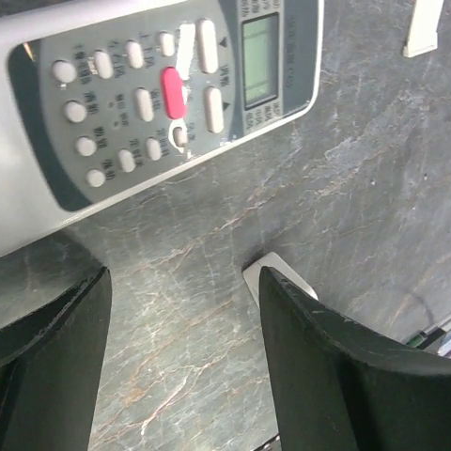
Q: How much do the fingers need to go left or right to get in line with the long white remote control at (45, 108)?
A: 3.2 cm left
B: 3.2 cm right
A: A
